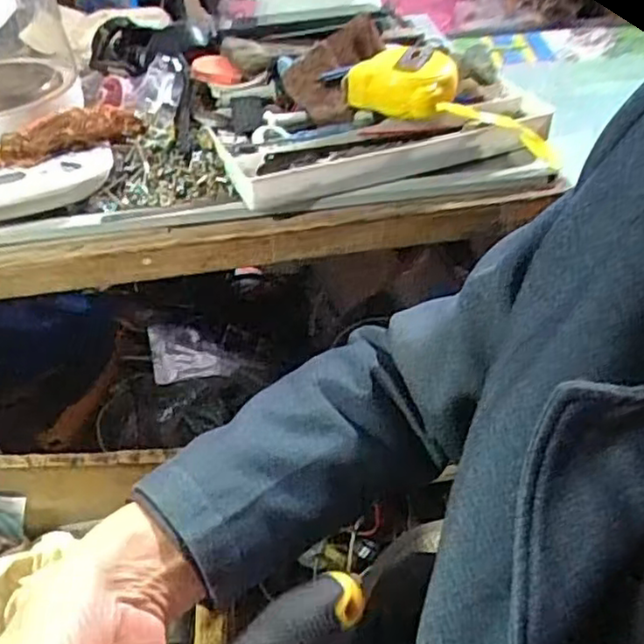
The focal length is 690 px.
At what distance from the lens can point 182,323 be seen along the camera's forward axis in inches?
34.31

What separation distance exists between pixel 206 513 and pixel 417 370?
0.472 feet

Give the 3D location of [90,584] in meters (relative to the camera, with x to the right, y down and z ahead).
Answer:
(-0.110, 0.125, 0.328)

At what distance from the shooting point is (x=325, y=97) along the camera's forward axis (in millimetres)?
589

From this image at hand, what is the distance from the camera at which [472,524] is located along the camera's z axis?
0.925 ft

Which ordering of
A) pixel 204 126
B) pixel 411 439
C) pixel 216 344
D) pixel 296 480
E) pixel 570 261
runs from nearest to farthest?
pixel 570 261 → pixel 296 480 → pixel 411 439 → pixel 204 126 → pixel 216 344

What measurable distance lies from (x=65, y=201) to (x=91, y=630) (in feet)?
1.112

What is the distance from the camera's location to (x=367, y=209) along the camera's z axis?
0.541m

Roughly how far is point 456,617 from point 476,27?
95.44 inches

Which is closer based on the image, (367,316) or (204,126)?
(204,126)

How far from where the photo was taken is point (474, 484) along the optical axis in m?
0.289

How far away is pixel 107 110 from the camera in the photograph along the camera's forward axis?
57.4 cm

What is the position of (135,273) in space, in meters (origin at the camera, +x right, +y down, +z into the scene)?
(-0.145, -0.038, 0.536)

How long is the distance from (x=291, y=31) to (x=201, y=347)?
1.268ft

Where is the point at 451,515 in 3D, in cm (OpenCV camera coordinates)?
(5.6, 8.4, 29.8)

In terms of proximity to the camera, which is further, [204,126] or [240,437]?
[204,126]

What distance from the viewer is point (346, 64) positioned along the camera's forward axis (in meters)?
0.601

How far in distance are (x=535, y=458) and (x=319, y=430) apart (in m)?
0.173

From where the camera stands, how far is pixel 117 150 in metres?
0.570

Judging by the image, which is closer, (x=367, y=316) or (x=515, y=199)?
(x=515, y=199)

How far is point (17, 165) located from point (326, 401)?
325mm

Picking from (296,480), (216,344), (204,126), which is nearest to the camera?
(296,480)

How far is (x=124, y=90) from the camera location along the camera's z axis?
594mm
